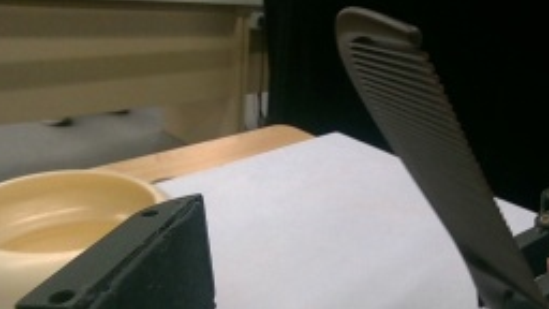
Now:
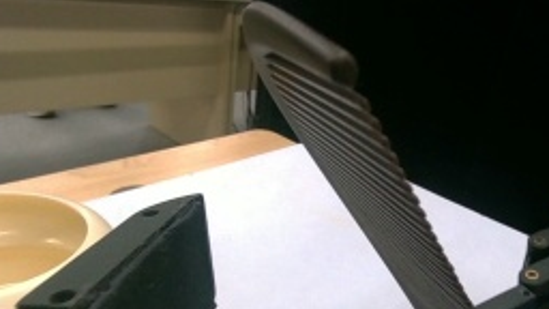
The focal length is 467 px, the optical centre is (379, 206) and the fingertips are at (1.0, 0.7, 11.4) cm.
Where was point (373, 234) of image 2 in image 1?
[426, 184]
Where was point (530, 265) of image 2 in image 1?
[544, 211]
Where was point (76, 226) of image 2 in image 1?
[142, 200]
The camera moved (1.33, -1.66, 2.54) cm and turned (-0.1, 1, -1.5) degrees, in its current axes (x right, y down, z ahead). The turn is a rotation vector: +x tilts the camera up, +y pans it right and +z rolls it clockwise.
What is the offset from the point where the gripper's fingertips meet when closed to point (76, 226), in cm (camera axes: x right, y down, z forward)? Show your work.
Same point in image 1: (142, 200)
Lens distortion: small
Corrected for the turn = (142, 200) rotated by (0.1, -1, 1.5) degrees = (132, 193)
Parallax in x = 132 - 76 = 56 px
Pixels from centre = 132 - 379 = -247 px
Depth = (focal length * move right - pixels from centre * move ahead) / parallax = (467 * 1.33 - (-247) * 2.54) / 56 = (621.11 - (-627.38)) / 56 = 1248.49 / 56 = 22.3 cm
Right of the camera = (x - centre x) * depth / focal length = (76 - 379) * 22.3 / 467 = -14.5 cm
Down from the camera = (y - centre y) * depth / focal length = (226 - 206) * 22.3 / 467 = 1.0 cm
From the fingertips = (right, down, depth) - fingertips = (-14.5, 1.0, 22.3) - (1.0, 0.7, 11.4) = (-15.5, 0.3, 10.9) cm
Would closing now pinch that exact spot? no
